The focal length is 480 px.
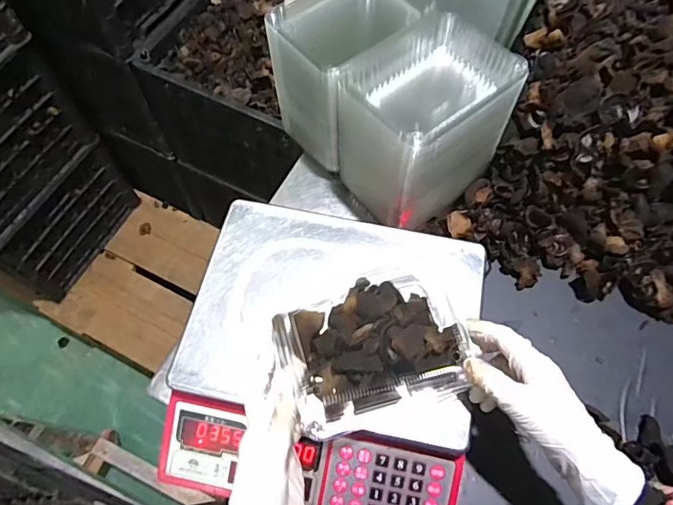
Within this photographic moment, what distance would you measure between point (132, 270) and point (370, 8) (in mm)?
984

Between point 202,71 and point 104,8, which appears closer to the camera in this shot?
point 104,8

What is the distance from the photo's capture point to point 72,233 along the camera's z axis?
3.998 ft

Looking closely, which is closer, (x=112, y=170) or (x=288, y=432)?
(x=288, y=432)

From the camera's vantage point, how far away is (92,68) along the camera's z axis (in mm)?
917

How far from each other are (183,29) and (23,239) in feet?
1.961

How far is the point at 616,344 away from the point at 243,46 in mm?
801

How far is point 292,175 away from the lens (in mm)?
703

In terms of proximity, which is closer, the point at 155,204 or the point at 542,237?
the point at 542,237

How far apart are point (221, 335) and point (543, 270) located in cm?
42.5

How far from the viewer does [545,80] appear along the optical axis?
0.636 m

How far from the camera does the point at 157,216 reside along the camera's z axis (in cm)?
137.1

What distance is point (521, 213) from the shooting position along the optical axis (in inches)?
24.74

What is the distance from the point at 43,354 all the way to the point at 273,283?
1144mm

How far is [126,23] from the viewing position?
2.748 feet

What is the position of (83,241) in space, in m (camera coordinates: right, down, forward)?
(-0.667, -0.029, 1.263)

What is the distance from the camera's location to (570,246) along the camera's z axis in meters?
0.619

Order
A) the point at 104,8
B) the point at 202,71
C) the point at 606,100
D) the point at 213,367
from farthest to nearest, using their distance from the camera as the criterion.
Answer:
the point at 202,71 → the point at 104,8 → the point at 606,100 → the point at 213,367

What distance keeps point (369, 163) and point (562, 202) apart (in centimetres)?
27.0

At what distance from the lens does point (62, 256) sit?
121.9cm

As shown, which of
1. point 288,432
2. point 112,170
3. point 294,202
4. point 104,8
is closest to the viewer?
point 288,432

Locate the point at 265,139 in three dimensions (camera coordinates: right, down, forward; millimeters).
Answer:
(-133, -212, 900)

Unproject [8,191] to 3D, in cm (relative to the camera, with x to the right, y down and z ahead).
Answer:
(-67.6, -12.7, 98.7)
